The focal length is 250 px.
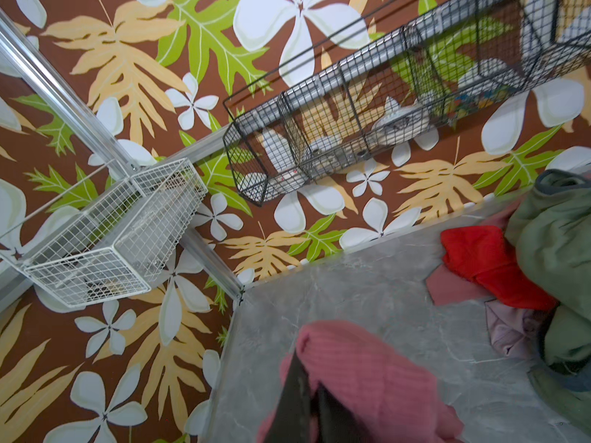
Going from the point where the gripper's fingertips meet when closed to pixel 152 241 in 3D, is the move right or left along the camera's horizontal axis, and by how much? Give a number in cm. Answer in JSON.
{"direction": "left", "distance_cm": 22.4}

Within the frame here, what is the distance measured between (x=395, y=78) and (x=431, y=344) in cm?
45.5

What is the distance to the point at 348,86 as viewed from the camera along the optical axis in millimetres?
468

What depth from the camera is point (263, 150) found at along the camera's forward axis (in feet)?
1.816

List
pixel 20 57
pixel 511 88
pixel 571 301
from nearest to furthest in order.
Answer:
pixel 571 301, pixel 511 88, pixel 20 57

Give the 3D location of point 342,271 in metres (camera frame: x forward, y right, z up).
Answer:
(0.628, 0.123, -0.119)

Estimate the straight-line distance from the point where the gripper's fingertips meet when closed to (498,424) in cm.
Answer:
39.5

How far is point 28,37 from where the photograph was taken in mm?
465

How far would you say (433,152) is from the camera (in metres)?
0.533

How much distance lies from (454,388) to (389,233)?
1.200ft

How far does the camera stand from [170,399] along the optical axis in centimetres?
52.5

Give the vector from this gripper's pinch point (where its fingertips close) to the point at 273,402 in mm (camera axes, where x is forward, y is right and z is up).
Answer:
(390, -46, -275)

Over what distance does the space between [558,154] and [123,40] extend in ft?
2.953

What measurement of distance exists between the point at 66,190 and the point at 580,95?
0.982 m

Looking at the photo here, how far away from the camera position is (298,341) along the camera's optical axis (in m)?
0.081

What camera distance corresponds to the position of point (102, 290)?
16.68 inches

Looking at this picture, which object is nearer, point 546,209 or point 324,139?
point 546,209

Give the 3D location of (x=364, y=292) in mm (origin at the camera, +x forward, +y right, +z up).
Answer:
(555, 157, -150)

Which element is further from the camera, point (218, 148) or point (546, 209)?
point (218, 148)

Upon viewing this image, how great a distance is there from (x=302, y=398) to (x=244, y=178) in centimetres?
55.7

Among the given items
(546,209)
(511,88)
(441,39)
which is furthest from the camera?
(441,39)

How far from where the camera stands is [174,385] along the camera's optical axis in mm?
543

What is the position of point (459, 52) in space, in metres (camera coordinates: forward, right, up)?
(0.422, 0.292, 0.281)

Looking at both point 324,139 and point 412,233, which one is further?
point 412,233

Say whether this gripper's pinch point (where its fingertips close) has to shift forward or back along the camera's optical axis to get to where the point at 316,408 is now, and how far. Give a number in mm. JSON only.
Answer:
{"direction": "back", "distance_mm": 26}

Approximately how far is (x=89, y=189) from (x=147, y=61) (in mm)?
258

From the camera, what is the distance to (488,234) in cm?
42.5
